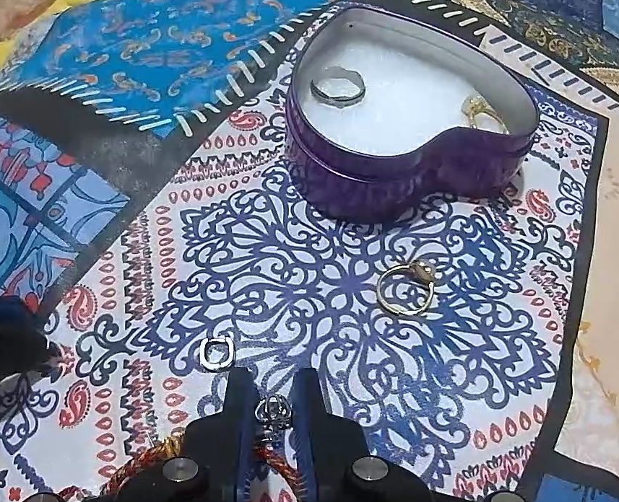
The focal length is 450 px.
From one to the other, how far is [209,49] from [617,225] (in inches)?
9.25

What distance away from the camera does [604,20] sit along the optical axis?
0.445 metres

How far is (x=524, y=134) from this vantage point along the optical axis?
0.485 ft

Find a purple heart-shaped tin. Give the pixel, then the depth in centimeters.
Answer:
(405, 135), 15.3 centimeters

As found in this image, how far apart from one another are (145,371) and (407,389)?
3.13 inches

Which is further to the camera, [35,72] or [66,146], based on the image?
[35,72]

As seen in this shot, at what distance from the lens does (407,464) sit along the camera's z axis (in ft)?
0.358

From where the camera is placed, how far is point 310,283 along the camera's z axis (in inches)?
5.69

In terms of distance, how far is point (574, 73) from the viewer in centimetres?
22.2

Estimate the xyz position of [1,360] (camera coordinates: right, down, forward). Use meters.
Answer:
(-0.095, 0.034, 0.112)

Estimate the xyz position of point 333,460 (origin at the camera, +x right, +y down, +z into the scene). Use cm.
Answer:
(0.5, 4.1, 8.1)

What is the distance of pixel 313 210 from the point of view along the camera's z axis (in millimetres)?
165

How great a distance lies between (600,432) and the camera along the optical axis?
4.36 inches

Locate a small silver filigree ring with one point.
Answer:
(274, 412)

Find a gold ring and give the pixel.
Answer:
(405, 283)

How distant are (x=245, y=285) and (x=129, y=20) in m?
0.228

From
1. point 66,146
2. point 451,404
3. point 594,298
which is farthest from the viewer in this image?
point 66,146

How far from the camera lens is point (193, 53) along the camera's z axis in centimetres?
23.3

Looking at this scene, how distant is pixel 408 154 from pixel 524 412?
0.086 metres

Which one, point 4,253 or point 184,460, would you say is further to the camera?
point 4,253
